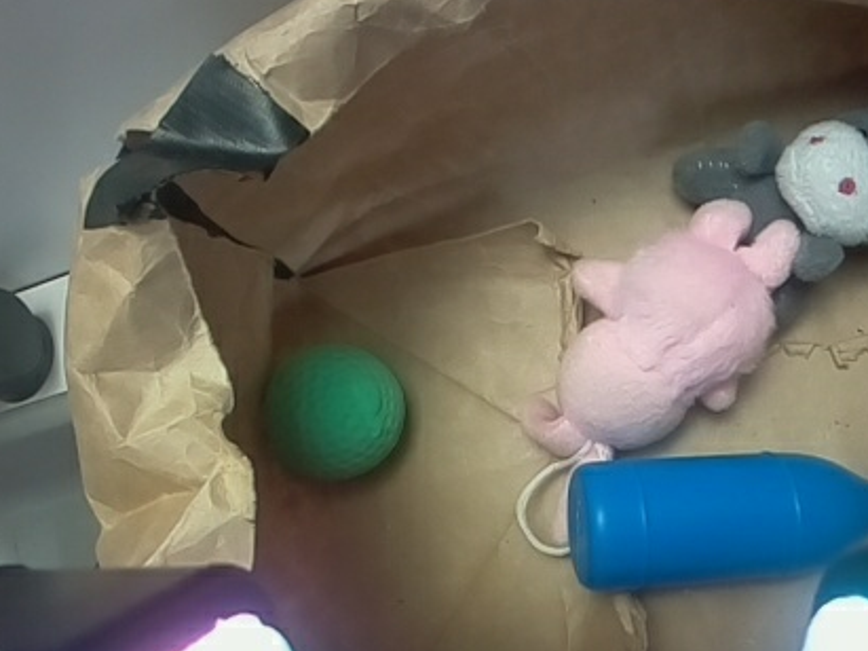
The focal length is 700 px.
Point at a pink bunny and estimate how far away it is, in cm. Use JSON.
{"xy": [689, 324], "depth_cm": 17.8}
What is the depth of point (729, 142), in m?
0.214
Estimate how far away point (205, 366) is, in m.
0.124
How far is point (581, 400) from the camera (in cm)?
18.8
